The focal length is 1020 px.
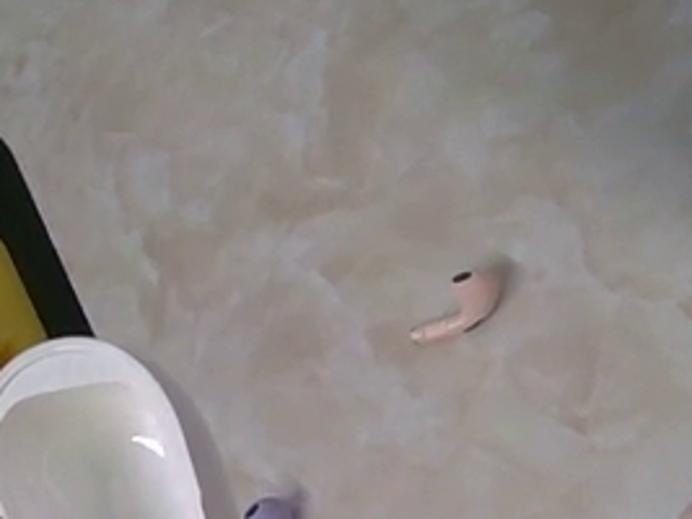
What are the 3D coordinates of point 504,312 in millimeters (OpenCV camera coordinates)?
(49, 17, 323)

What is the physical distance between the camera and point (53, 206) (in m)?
0.475

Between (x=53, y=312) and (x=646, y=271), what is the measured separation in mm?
223

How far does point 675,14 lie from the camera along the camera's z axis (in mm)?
339

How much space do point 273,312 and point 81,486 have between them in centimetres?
28.0

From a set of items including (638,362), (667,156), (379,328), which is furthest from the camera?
(379,328)

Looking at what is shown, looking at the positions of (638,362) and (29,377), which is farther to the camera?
(638,362)

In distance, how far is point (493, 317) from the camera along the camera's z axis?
0.324m

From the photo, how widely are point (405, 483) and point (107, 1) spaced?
31.6 cm

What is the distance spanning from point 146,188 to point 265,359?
117mm

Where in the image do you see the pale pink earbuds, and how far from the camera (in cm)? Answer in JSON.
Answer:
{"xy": [470, 304], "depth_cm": 32.0}

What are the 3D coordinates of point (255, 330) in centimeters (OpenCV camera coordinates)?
(-3.4, 2.7, 37.5)

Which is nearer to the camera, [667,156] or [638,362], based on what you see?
[638,362]

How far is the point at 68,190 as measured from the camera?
473 mm

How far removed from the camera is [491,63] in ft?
1.214

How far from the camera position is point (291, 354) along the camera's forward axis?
1.183ft

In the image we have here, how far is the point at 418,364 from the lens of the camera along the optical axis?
33.0 cm

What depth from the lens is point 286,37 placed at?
0.435 m
